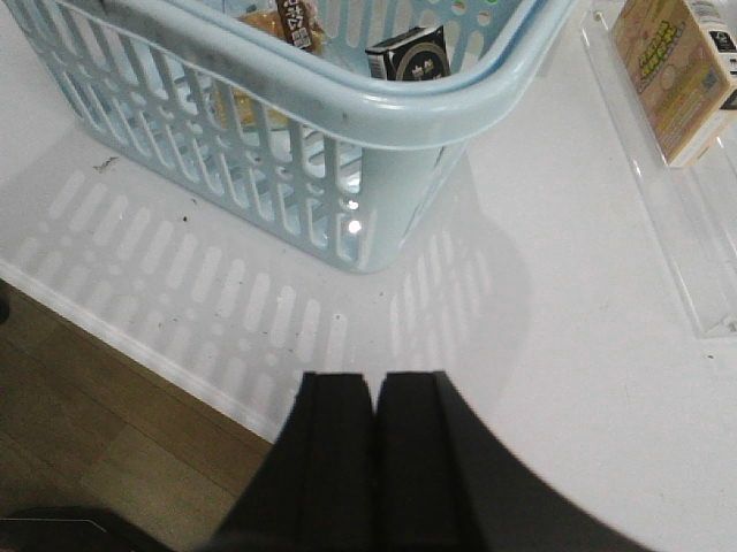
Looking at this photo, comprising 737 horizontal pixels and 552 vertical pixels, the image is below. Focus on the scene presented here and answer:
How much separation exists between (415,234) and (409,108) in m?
0.203

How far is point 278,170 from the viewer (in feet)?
0.996

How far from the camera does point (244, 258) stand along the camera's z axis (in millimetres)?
379

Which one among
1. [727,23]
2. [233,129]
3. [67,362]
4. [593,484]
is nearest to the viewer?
[233,129]

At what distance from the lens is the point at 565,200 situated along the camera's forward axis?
42.5cm

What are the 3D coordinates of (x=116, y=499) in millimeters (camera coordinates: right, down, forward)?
(-436, 417, 1006)

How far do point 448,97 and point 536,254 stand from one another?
22.2 centimetres

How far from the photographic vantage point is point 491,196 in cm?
42.2

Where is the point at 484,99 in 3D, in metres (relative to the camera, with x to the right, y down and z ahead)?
(0.044, -0.060, 0.208)

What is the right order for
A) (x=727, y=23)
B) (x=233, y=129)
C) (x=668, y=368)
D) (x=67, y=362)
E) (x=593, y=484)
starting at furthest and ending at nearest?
(x=67, y=362) → (x=727, y=23) → (x=668, y=368) → (x=593, y=484) → (x=233, y=129)

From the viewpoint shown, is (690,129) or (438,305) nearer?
(438,305)

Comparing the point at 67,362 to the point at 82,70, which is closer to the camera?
the point at 82,70

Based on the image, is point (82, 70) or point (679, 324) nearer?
point (82, 70)

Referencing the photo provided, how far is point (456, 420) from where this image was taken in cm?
9.5

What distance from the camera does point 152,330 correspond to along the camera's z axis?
1.145ft

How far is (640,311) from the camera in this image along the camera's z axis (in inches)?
15.11

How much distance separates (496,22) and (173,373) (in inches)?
11.91

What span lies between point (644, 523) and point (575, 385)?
3.20 inches

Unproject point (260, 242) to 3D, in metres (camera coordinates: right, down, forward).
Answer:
(-0.071, -0.014, 0.386)

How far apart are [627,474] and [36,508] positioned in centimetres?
100.5

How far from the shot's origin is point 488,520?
6.9 centimetres

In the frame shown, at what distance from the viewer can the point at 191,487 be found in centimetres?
102.5

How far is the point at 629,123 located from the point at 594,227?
114 mm
